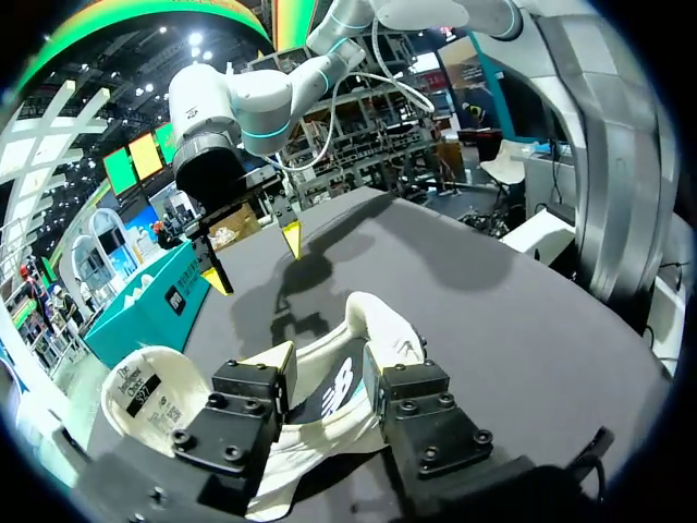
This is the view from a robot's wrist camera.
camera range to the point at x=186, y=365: 11.2 cm
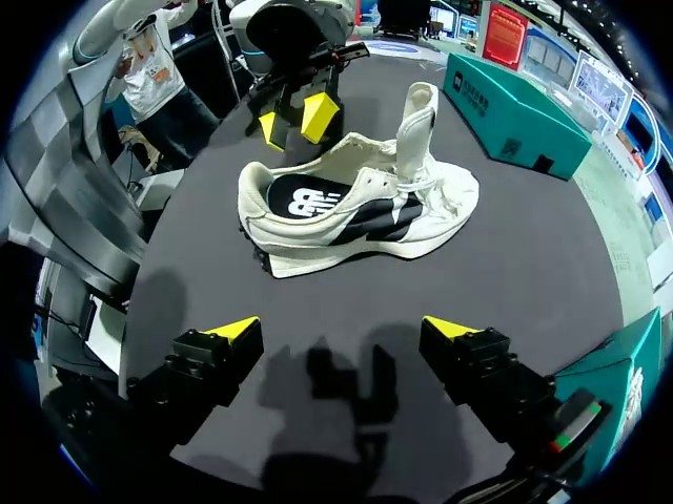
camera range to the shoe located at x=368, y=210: 18.9 cm
